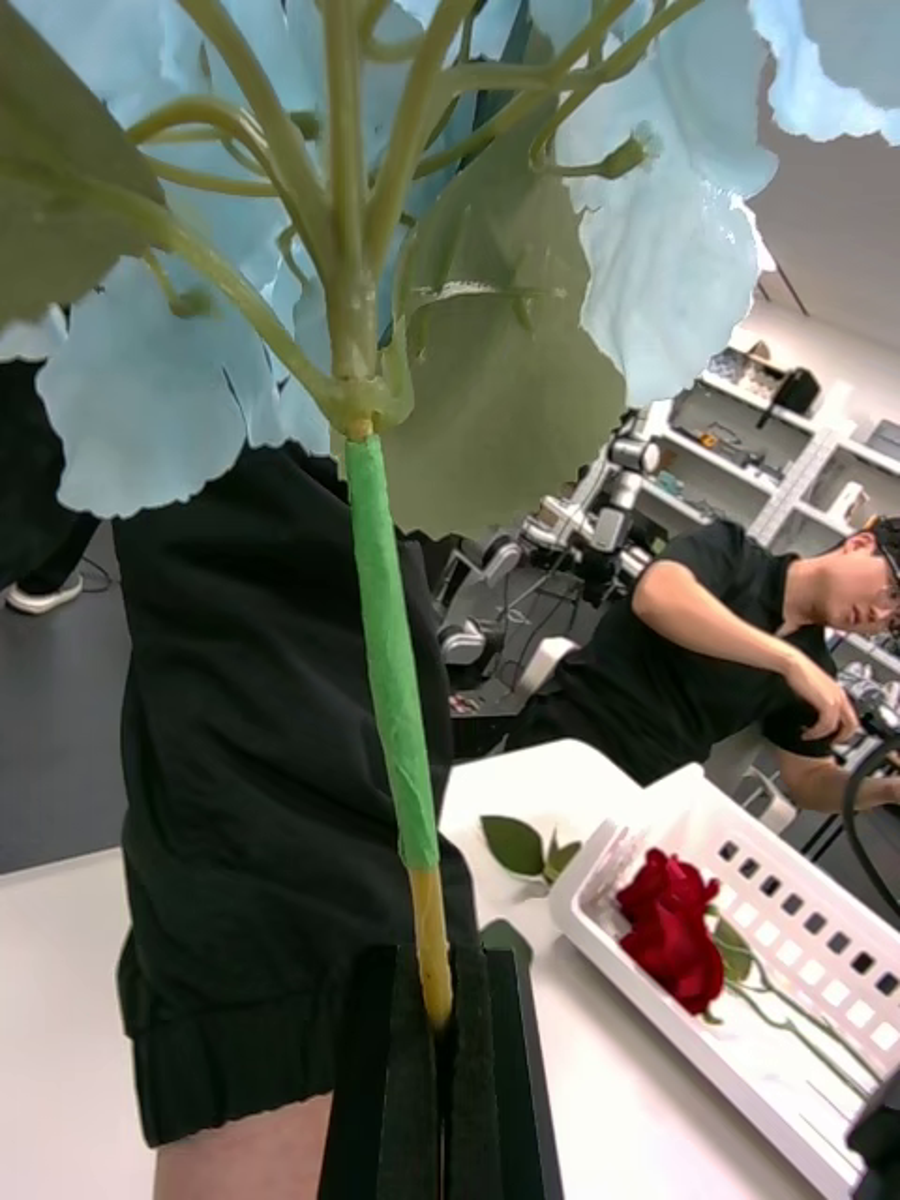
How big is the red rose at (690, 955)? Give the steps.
Real span ≈ 8.2 cm
Opposite edges: (645, 914), (722, 985)
Apparent span = √((722 - 645)² + (985 - 914)²) = 105 px
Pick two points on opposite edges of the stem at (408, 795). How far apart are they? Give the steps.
Real span ≈ 8.0 cm
Opposite edges: (359, 423), (440, 1030)
Apparent span = √((440 - 359)² + (1030 - 423)²) = 612 px
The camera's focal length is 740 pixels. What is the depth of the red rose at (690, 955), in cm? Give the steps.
Distance from the camera = focal length · real span / apparent span = 740 · 8.2 / 105 = 57.8 cm
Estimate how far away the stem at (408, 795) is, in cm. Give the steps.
Distance from the camera = focal length · real span / apparent span = 740 · 8.0 / 612 = 9.7 cm
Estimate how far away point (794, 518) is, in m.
5.139
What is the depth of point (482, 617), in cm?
266.2
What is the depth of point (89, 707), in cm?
175.3
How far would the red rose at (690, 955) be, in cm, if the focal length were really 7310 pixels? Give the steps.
Distance from the camera = focal length · real span / apparent span = 7310 · 8.2 / 105 = 570.9 cm
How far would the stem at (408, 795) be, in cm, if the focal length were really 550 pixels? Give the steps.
Distance from the camera = focal length · real span / apparent span = 550 · 8.0 / 612 = 7.2 cm
